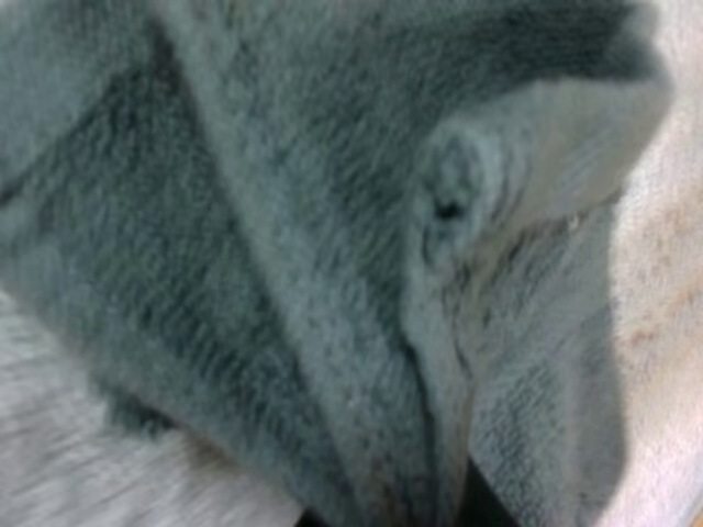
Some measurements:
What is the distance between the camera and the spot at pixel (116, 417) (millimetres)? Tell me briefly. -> Roughly 111 millimetres from the viewpoint.
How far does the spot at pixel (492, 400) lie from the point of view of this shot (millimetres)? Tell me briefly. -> Estimated at 190 millimetres.
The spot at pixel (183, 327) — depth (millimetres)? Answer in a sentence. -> That's 115 millimetres.
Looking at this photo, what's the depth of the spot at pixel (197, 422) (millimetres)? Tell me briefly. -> About 118 millimetres.
